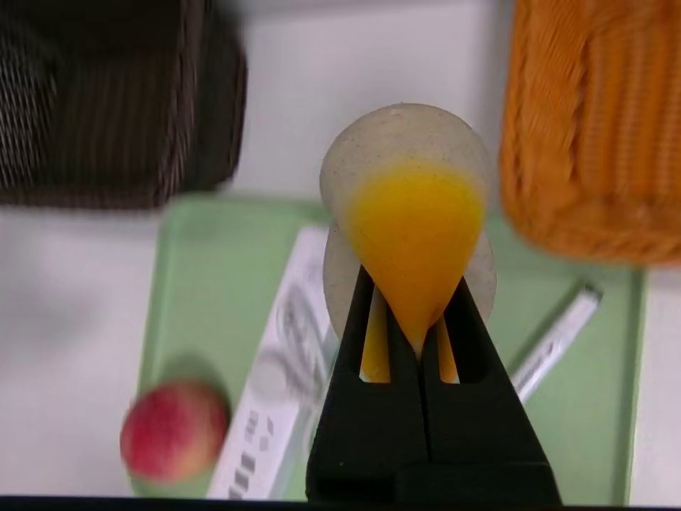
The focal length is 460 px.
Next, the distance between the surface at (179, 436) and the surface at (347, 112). Estimated: 278 mm.
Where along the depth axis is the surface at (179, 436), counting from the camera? Roughly 333 mm from the viewpoint.
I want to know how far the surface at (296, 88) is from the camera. The depth is 397 mm.
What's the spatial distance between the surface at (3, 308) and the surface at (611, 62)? 610 mm or so.
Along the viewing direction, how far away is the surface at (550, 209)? Its depth is about 241 mm.
